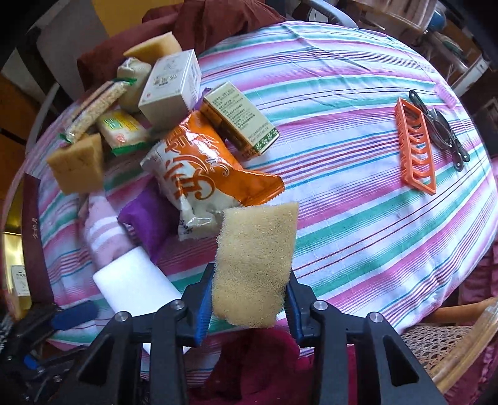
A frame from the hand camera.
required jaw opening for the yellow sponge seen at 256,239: 41 mm
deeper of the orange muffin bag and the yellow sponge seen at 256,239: The orange muffin bag
